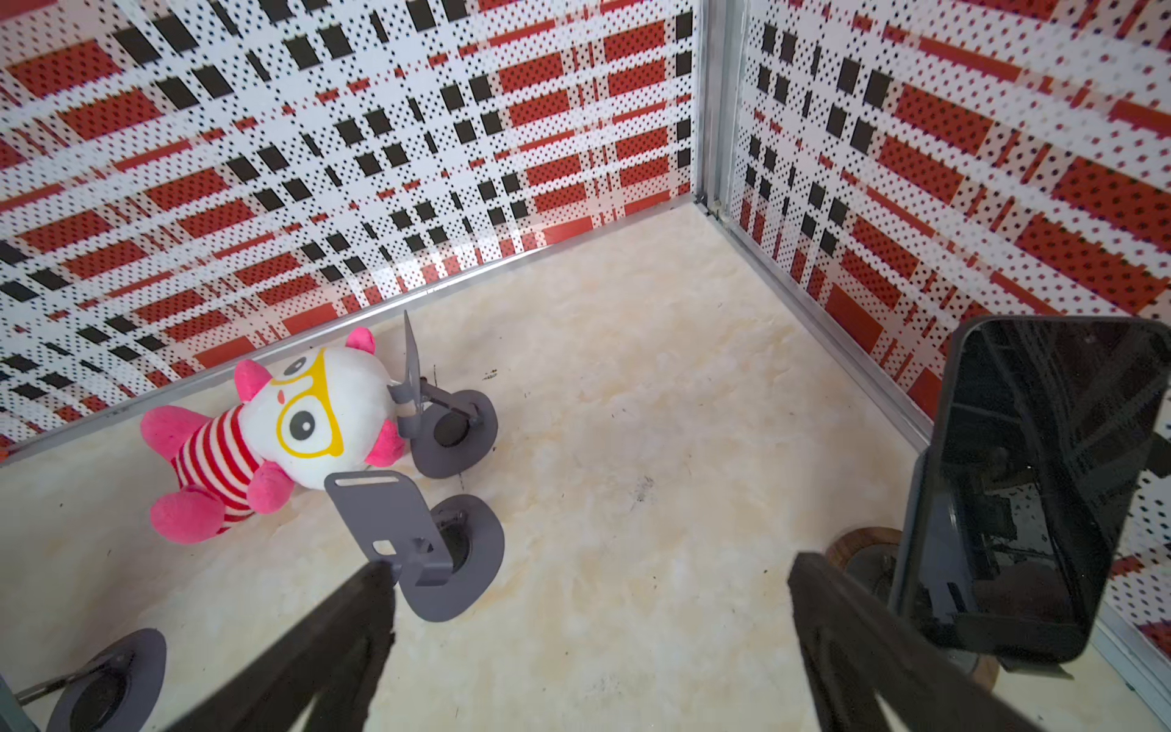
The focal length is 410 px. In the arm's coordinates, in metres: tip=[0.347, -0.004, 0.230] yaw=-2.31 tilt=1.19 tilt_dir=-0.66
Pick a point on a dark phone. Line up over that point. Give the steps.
Dark phone: at (1055, 387)
Going straight down, the gripper lands at: (652, 685)
Offset right in the picture ~ 0.176 m
Offset up in the picture ~ 0.073 m
Picture right, in the arm's axes = (cos(yaw), sin(yaw)) = (cos(-2.31), sin(-2.31)) = (-0.674, -0.739)
Picture up, in the arm's axes = (-sin(yaw), cos(yaw)) = (0.739, -0.674)
Move = offset right * picture right + offset up * picture up = 0.176 * (-0.674, -0.739) + 0.073 * (0.739, -0.674) = (-0.065, -0.179) m
Goal = tip + move = (0.347, -0.004) + (-0.065, -0.179) = (0.282, -0.183) m
Distance to move = sqrt((-0.065)**2 + (-0.179)**2) = 0.190 m
Lined up before the move (within 0.02 m)? 0.190 >= 0.02, so no
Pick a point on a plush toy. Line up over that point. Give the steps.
Plush toy: at (311, 425)
Going straight down, the gripper lands at: (652, 685)
Offset right in the picture ~ -0.248 m
Offset up in the picture ~ 0.154 m
Picture right, in the arm's axes = (cos(yaw), sin(yaw)) = (cos(-2.31), sin(-2.31)) = (-0.674, -0.739)
Picture up, in the arm's axes = (-sin(yaw), cos(yaw)) = (0.739, -0.674)
Move = offset right * picture right + offset up * picture up = -0.248 * (-0.674, -0.739) + 0.154 * (0.739, -0.674) = (0.281, 0.079) m
Goal = tip + move = (0.347, -0.004) + (0.281, 0.079) = (0.628, 0.075) m
Distance to move = sqrt(0.281**2 + 0.079**2) = 0.292 m
Lined up before the move (within 0.02 m)? 0.292 >= 0.02, so no
